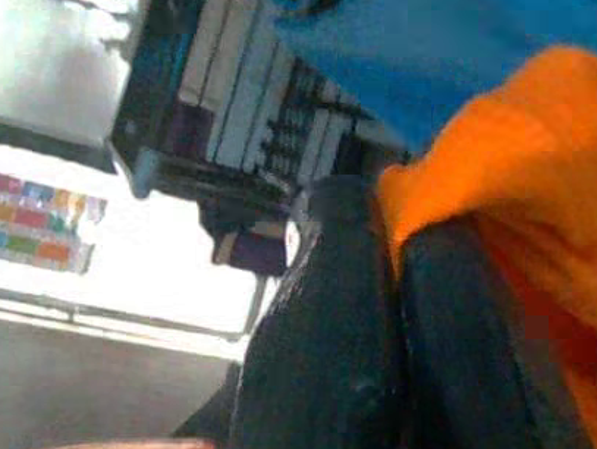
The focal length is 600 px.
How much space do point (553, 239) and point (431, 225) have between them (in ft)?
0.058

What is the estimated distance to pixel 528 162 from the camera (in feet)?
0.233

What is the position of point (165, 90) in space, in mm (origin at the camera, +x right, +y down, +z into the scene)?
(-171, -173, 762)

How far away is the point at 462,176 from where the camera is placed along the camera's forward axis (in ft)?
0.240

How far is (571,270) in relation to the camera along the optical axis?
7.8cm

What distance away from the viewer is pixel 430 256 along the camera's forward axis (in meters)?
0.069

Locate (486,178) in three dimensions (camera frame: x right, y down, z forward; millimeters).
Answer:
(23, -6, 72)

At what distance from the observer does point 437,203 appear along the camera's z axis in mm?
73

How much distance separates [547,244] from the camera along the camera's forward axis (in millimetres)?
76

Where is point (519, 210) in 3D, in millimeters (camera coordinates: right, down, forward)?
(28, -2, 73)

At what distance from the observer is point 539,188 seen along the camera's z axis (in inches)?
2.81

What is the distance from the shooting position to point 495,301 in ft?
0.211

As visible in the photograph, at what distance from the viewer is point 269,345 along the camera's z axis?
63 mm

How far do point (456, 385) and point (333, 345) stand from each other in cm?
1.3

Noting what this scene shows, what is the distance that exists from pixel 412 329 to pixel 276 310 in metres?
0.015

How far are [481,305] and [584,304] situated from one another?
0.027 meters
